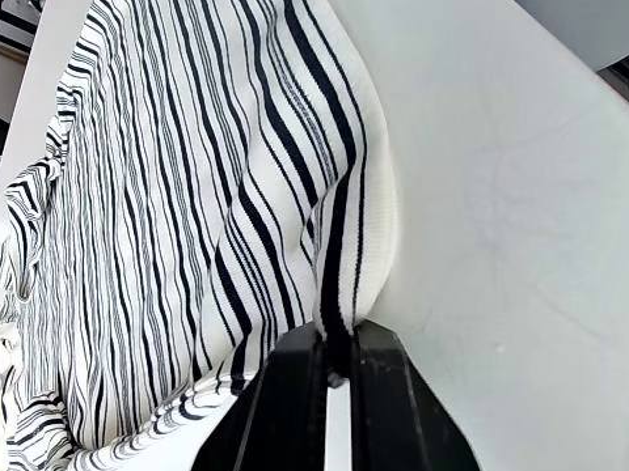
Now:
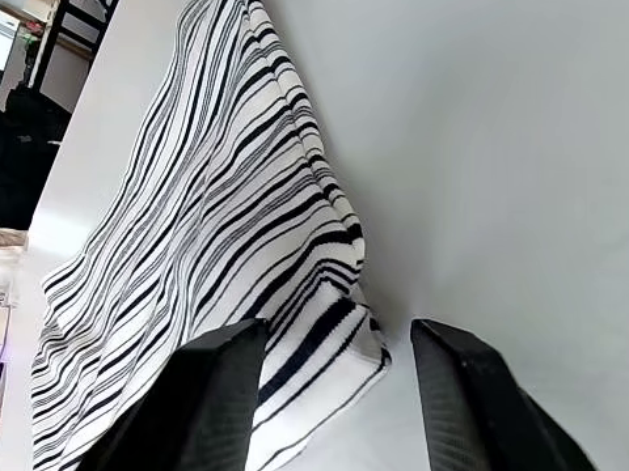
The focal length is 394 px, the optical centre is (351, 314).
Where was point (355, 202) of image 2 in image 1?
moved
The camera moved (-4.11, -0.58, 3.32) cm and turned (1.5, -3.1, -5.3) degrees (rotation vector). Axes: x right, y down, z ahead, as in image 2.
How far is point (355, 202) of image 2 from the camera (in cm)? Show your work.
Same point in image 1: it moved, so can't triangulate
Depth: about 12.8 cm
